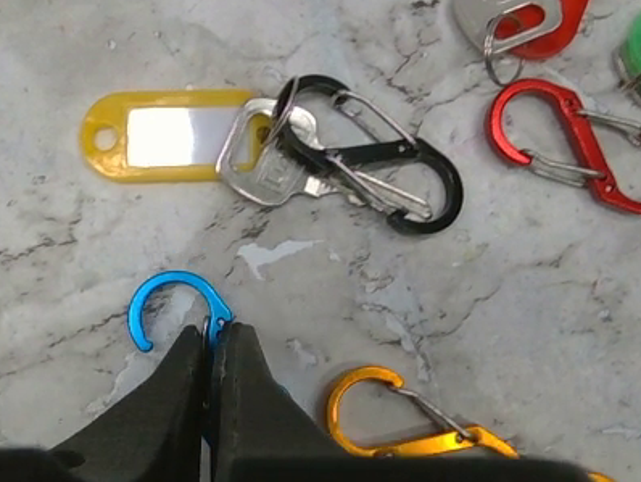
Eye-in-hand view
**Question:** How long is it, the yellow tag?
A. 17 mm
B. 3 mm
C. 36 mm
D. 8 mm
**Answer:** C. 36 mm

**Question:** Checking: how far is the blue S-shaped clip near (219, 318) from the black clip near (327, 163)?
A. 70 mm
B. 112 mm
C. 44 mm
**Answer:** C. 44 mm

**Question:** Where along the depth axis is the yellow tag, counting from the camera?
A. 285 mm
B. 154 mm
C. 974 mm
D. 527 mm
**Answer:** B. 154 mm

**Question:** The yellow tag width?
A. 45 mm
B. 22 mm
**Answer:** B. 22 mm

